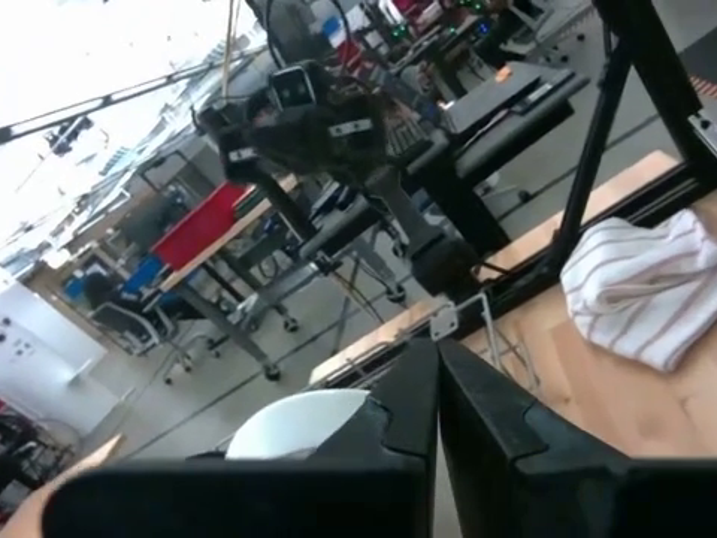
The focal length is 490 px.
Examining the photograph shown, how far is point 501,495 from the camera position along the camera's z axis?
0.062 m

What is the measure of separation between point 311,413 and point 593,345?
14.27 inches

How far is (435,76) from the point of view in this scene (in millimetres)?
3881

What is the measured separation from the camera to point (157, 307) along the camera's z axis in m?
4.758

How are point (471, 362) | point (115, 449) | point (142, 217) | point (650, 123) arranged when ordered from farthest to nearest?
point (142, 217), point (650, 123), point (115, 449), point (471, 362)

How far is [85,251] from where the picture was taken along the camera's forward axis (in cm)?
502.9

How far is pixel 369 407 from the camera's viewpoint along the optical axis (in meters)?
0.072

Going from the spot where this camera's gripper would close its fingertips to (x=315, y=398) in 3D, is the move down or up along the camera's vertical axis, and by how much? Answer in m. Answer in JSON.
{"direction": "down", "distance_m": 0.077}

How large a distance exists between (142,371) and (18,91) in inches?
111.93

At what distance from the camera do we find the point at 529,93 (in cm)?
115.7

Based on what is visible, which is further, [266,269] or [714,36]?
[266,269]

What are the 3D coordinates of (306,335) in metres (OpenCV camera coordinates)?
(-0.366, 0.483, 3.555)

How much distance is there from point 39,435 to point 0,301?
286.1 cm

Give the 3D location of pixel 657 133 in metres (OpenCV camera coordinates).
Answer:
(1.515, -0.684, 2.334)

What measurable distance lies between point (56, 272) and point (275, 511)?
5908 mm

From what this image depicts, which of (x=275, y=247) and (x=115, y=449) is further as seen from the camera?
(x=275, y=247)

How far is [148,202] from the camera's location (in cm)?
481.6

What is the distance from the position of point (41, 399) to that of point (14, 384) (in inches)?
10.51

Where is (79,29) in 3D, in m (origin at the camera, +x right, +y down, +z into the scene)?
(-2.415, -2.087, 4.377)

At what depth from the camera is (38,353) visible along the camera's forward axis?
4.950 meters

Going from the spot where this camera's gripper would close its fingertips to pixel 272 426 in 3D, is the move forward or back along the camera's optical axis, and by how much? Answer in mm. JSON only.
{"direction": "forward", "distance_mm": 251}

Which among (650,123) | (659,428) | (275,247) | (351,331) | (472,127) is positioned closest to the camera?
(659,428)

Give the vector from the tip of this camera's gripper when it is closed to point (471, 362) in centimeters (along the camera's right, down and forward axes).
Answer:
(0.3, -0.3, -1.9)

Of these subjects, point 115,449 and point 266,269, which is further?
point 266,269

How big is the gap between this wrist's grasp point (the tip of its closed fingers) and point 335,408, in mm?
268

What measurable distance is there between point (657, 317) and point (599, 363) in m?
0.079

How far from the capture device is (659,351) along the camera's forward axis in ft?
1.499
